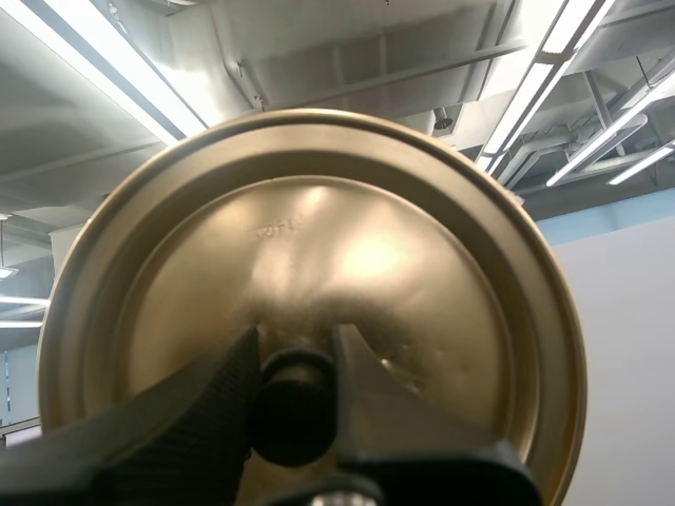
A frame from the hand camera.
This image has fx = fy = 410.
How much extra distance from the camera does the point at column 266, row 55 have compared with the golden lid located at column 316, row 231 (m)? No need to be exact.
1.8 metres.
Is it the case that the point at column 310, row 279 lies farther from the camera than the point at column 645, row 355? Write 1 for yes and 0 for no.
0
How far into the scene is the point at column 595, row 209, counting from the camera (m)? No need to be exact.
5.5 metres.
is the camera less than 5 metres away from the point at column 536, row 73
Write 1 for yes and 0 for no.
1
